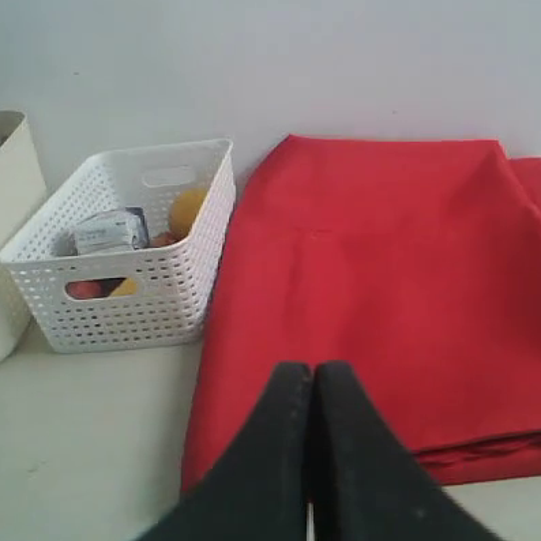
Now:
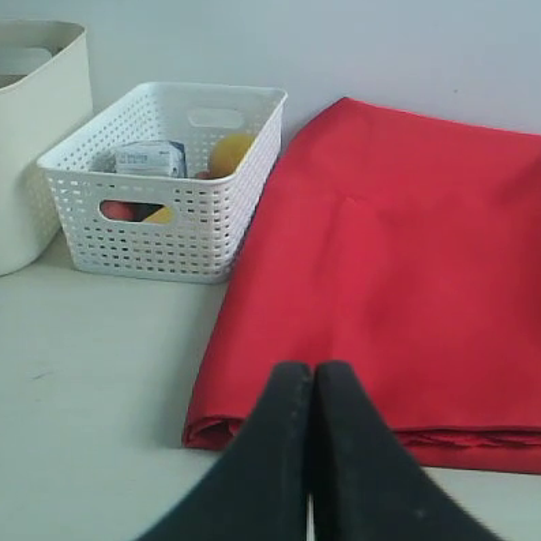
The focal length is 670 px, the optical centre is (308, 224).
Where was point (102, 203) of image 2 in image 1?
[68, 286]
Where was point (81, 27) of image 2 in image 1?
[21, 114]
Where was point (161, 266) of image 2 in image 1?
[136, 335]
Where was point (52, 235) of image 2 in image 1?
[25, 323]
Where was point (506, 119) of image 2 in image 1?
[446, 129]
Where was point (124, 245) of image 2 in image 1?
[96, 322]
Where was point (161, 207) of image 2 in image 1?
[125, 280]
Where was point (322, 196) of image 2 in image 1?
[282, 237]
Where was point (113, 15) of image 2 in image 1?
[52, 96]
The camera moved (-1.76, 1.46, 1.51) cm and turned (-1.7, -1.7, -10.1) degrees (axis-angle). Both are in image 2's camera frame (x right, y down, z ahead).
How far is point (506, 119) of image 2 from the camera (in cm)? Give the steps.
In image 1: (446, 129)
Lens distortion: small
Corrected for the turn = (446, 129) rotated by (1.7, 1.7, 10.1) degrees = (484, 136)
Parallax in x = 484 - 506 = -22 px
Pixels from centre = 484 - 308 = 176 px
Depth = (focal length × move right - pixels from centre × move ahead) / parallax = (670 × (-1.76) - 176 × 1.51) / (-22) = (-1179.2 - 265.76) / (-22) = -1444.96 / (-22) = 65.7 cm
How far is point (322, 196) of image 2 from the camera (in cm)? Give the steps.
In image 1: (282, 237)
Lens distortion: small
Corrected for the turn = (282, 237) rotated by (1.7, 1.7, 10.1) degrees = (302, 214)
Parallax in x = 302 - 322 = -20 px
Pixels from centre = 302 - 308 = -6 px
Depth = (focal length × move right - pixels from centre × move ahead) / parallax = (670 × (-1.76) - (-6) × 1.51) / (-20) = (-1179.2 - (-9.06)) / (-20) = -1170.14 / (-20) = 58.5 cm
